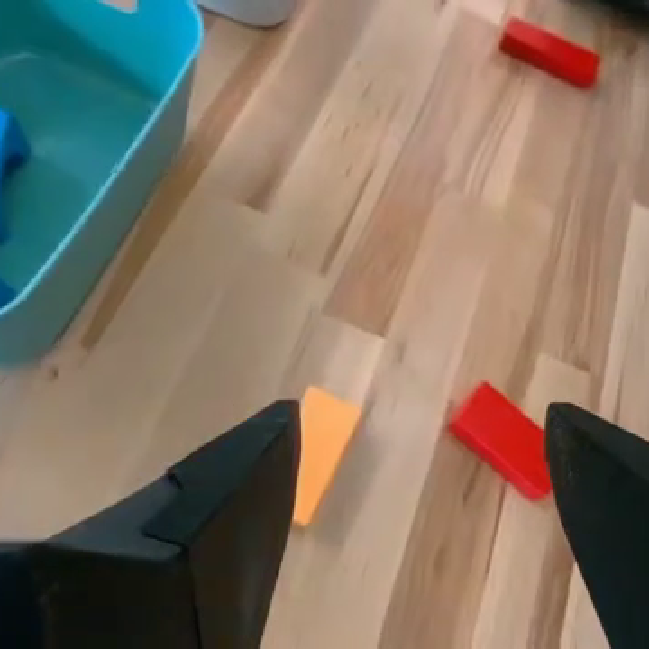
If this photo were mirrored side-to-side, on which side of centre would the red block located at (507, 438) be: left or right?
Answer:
Left.
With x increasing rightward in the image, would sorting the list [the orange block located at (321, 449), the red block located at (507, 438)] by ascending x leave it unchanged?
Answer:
Yes.
